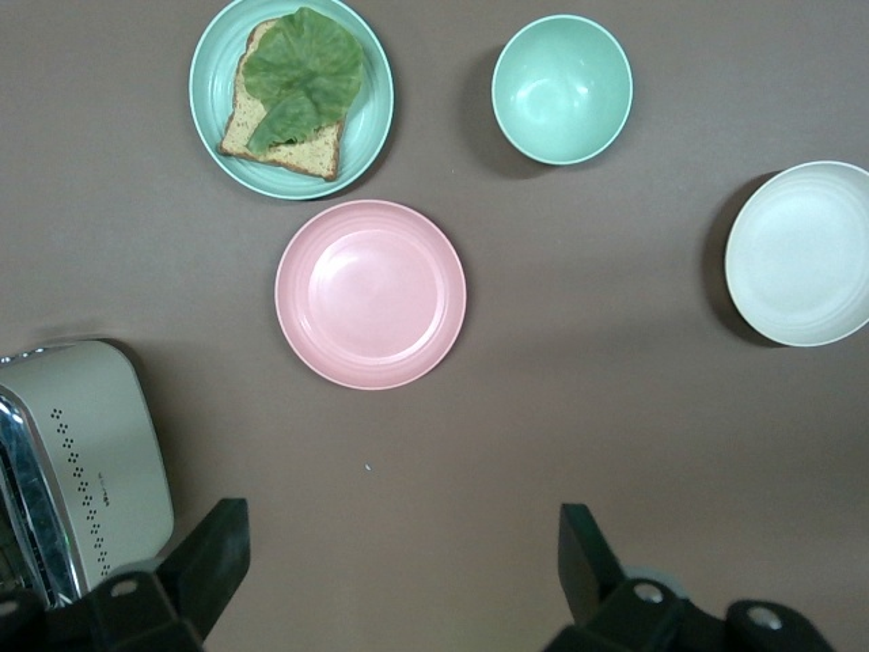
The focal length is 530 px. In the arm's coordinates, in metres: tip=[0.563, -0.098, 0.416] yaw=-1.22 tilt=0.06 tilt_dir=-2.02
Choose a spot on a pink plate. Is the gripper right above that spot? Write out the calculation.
Pink plate: at (370, 285)
Going straight down, the gripper lands at: (414, 339)
Error right in the image ≈ -0.047 m
Error up in the image ≈ 0.060 m
Image right, in the arm's axes = (cos(yaw), sin(yaw)) = (cos(-1.22), sin(-1.22)) = (0.344, -0.939)
Image up, in the arm's axes = (-sin(yaw), cos(yaw)) = (0.939, 0.344)
Move = error right × image right + error up × image up = -0.047 × (0.344, -0.939) + 0.060 × (0.939, 0.344) = (0.040, 0.065) m
Goal = tip + move = (0.563, -0.098) + (0.040, 0.065) = (0.603, -0.033) m
Length of the move = √(0.040² + 0.065²) = 0.076 m
Lined up (within 0.02 m)? 0.076 ≥ 0.02, so no
